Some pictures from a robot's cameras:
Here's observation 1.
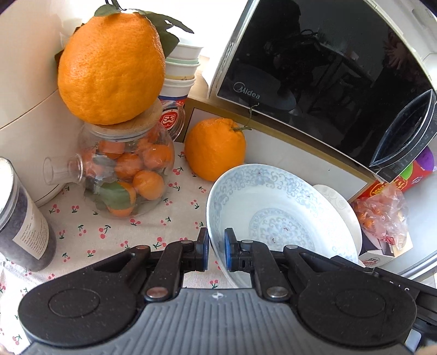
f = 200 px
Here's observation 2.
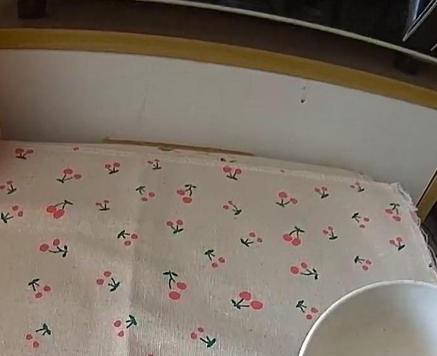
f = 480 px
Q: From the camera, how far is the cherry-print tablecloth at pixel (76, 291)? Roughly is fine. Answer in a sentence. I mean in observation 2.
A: The distance between the lens and the cherry-print tablecloth at pixel (76, 291) is 10 in.
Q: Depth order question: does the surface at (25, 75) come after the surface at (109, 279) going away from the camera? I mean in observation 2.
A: Yes
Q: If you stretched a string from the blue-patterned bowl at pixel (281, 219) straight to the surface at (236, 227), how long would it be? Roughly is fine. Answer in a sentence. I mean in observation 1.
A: The distance of the blue-patterned bowl at pixel (281, 219) from the surface at (236, 227) is about 2 in.
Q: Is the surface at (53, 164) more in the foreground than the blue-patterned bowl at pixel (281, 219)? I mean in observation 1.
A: Yes
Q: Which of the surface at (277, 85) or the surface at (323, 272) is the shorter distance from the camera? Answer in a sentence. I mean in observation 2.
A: Of the surface at (277, 85) and the surface at (323, 272), the camera is closer to the surface at (323, 272).
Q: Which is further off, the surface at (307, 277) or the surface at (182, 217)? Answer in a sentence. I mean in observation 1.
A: Of the surface at (307, 277) and the surface at (182, 217), the camera is farther from the surface at (182, 217).
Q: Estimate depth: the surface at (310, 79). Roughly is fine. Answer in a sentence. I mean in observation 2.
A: Looking through the camera, the surface at (310, 79) is about 14 in away.
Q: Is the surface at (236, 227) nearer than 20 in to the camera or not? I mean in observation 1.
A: Yes
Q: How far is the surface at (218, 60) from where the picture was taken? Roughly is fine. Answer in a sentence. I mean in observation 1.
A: The z-distance from the camera to the surface at (218, 60) is 10 in.
